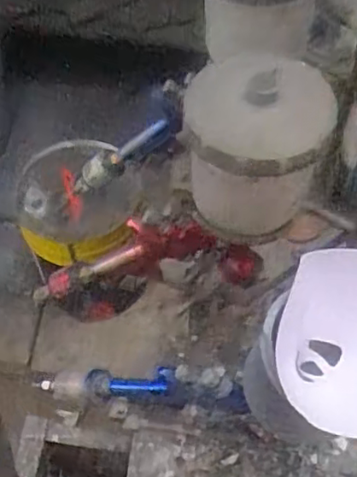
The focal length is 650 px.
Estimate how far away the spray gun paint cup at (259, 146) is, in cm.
48.2
